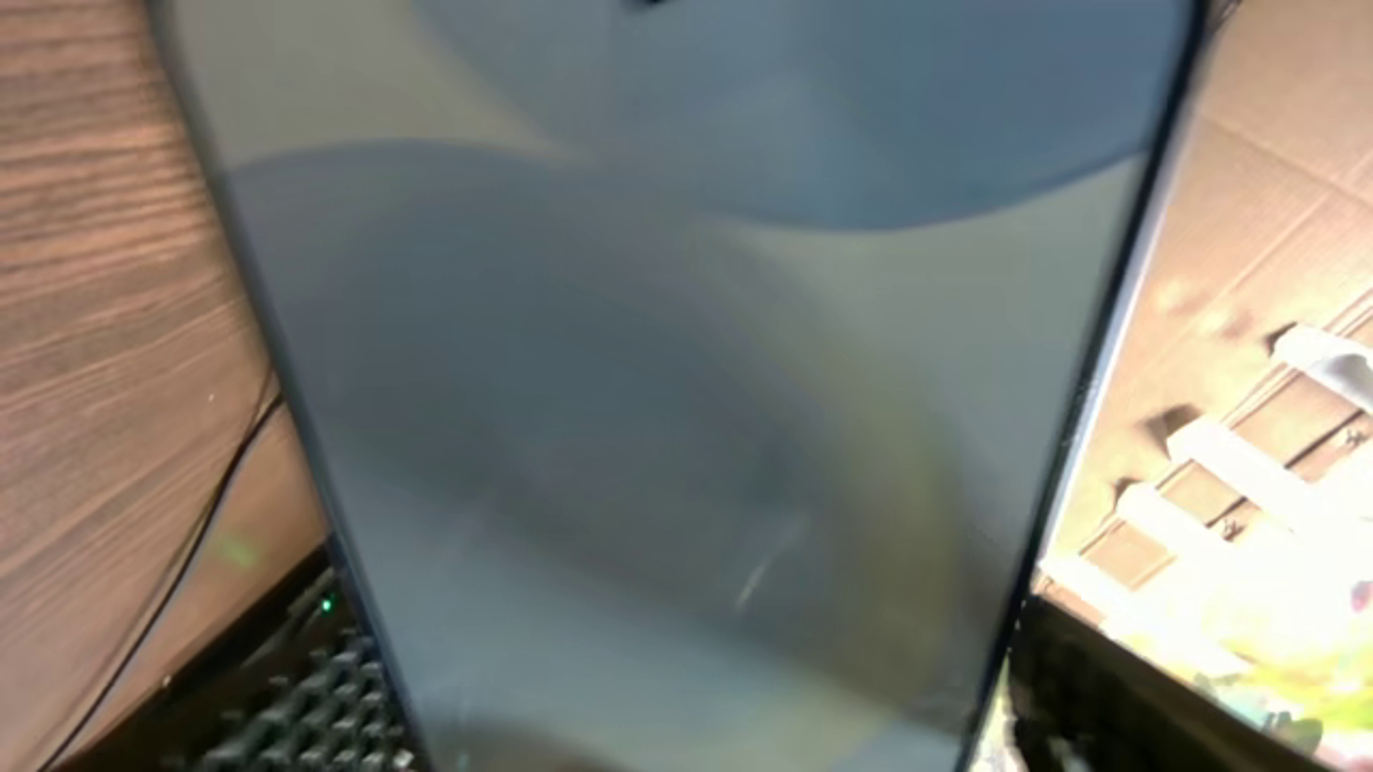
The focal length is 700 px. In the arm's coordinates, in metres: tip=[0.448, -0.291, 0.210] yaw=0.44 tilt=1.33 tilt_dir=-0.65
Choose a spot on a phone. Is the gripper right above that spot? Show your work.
Phone: pixel (713, 500)
Going straight down, the gripper lands: left of the image
Error right in the image ~ 0.019 m
Error up in the image ~ 0.009 m
Image right, in the arm's axes = (cos(yaw), sin(yaw)) = (cos(0.44), sin(0.44)) = (0.905, 0.426)
Image up, in the arm's axes = (-sin(yaw), cos(yaw)) = (-0.426, 0.905)
Move = error right * image right + error up * image up = 0.019 * (0.905, 0.426) + 0.009 * (-0.426, 0.905) = (0.013, 0.016) m
Goal = tip + move = (0.448, -0.291) + (0.013, 0.016) = (0.461, -0.275) m
Length of the move = sqrt(0.013**2 + 0.016**2) = 0.021 m
Lined up (within 0.02 m)? 0.021 >= 0.02, so no
